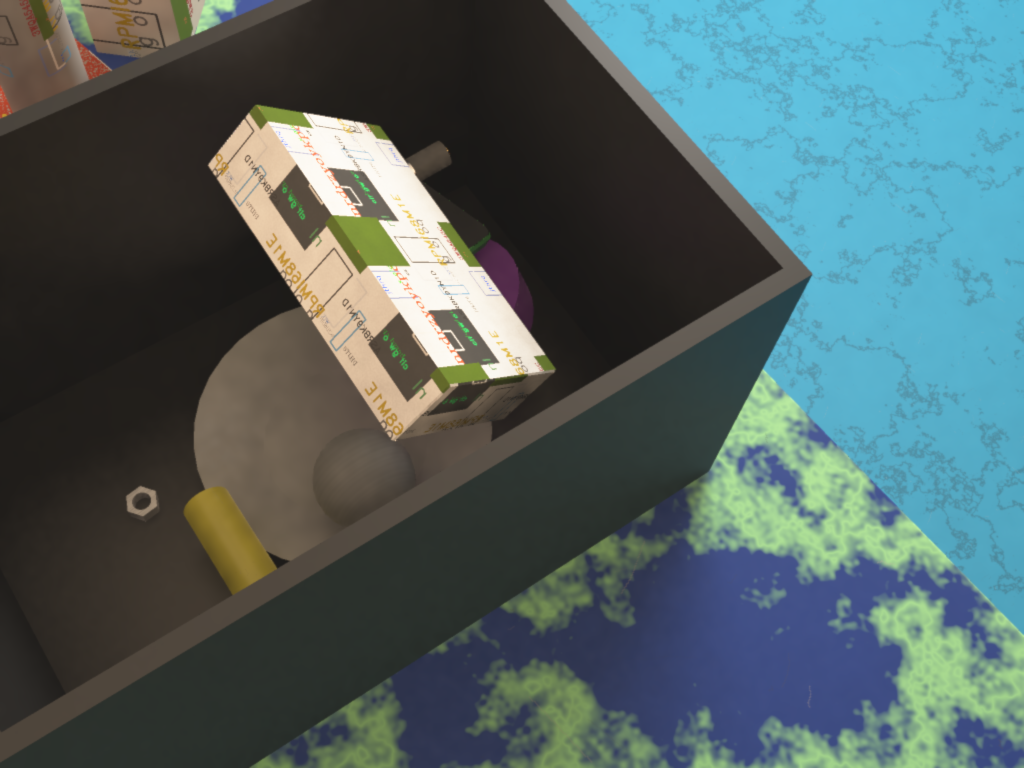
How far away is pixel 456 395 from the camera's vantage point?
525 mm

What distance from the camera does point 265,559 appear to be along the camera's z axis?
63.7cm

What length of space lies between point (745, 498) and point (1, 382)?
432mm

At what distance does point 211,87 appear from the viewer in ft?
1.964

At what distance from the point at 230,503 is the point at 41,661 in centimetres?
12.2

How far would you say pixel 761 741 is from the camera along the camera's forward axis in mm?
662

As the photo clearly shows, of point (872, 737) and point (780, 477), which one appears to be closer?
point (872, 737)

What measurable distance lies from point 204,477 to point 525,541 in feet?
0.640

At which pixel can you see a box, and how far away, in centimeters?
(380, 272), 53.0 centimeters

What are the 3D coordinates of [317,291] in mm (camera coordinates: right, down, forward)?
(-86, -41, 541)

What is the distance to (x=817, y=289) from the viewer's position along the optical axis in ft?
5.329

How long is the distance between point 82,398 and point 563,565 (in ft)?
0.986

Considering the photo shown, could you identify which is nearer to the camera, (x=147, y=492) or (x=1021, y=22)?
(x=147, y=492)

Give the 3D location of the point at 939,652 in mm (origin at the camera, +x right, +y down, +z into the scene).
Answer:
(241, 152, 691)

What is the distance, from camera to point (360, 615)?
540 mm

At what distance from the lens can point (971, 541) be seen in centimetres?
147.2

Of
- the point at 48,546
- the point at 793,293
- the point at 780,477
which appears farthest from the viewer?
the point at 780,477

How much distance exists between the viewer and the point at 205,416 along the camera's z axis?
701 mm
